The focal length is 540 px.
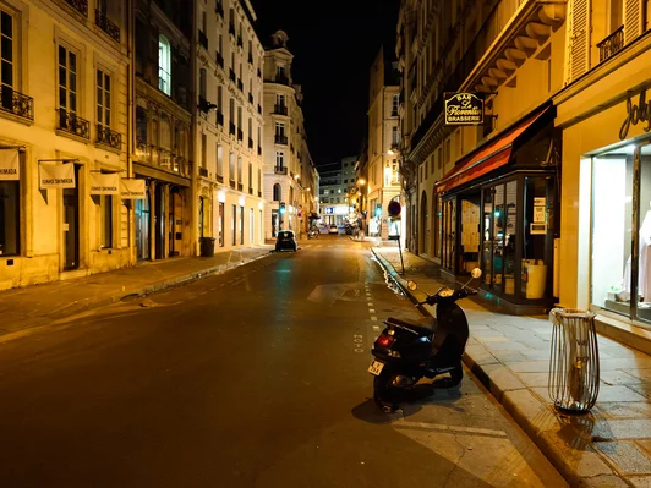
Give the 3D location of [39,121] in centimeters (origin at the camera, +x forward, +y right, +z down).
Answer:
(1562, -823, -353)

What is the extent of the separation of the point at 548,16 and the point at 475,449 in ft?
30.4

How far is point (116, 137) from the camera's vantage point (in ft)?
66.2

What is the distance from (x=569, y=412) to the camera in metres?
4.97

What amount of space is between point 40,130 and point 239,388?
13.0 m

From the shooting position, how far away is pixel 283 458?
4.25 meters

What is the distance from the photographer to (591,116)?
9180mm

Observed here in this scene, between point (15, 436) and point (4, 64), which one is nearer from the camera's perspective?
point (15, 436)

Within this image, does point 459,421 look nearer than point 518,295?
Yes

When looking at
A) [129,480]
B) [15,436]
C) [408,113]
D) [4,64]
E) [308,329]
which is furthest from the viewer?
[408,113]

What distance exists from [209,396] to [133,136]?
17983 mm

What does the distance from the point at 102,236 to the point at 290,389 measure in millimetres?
15776

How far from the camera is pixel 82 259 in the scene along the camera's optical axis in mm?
18004

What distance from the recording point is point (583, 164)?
31.3 ft

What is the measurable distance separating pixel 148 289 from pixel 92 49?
29.8 ft

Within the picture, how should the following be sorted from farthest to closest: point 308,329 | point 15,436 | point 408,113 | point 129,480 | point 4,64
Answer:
point 408,113, point 4,64, point 308,329, point 15,436, point 129,480

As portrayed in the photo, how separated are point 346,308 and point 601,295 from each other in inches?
209

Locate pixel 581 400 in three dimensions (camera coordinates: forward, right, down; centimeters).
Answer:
(494, 237, 145)

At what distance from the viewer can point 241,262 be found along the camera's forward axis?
2675 cm

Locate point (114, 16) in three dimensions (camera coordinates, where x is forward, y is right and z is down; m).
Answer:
(20.14, -7.85, -8.47)

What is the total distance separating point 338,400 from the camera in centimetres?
574

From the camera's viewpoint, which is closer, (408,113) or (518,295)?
(518,295)

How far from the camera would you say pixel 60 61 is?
17.0 metres
